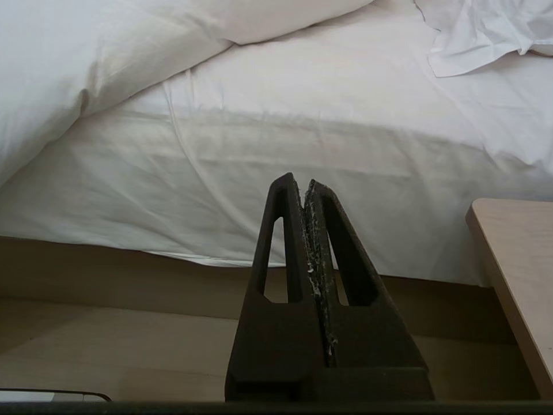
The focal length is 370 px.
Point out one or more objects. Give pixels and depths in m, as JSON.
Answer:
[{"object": "mattress sheet", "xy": [339, 168], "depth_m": 0.428}]

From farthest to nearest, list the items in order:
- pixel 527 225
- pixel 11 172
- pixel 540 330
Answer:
1. pixel 11 172
2. pixel 527 225
3. pixel 540 330

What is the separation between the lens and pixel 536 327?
27.7cm

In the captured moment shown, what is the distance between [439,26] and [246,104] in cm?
34.9

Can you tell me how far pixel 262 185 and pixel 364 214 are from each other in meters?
0.13

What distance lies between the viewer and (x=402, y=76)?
44.4cm

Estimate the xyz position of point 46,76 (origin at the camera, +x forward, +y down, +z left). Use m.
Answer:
(0.381, -0.136, 0.239)

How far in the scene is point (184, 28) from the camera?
16.29 inches

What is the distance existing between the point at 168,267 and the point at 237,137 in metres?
0.40

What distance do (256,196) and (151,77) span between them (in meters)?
0.18

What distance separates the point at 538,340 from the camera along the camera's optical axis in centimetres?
26.9

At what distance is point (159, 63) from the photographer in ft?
1.37

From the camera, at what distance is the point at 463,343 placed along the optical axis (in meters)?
0.81

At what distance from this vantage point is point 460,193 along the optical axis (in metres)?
0.42

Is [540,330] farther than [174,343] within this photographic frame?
No

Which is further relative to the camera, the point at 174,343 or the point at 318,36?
the point at 174,343

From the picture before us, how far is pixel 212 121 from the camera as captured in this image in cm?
42.4

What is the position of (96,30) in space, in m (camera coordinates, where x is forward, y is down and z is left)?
(0.387, -0.187, 0.191)
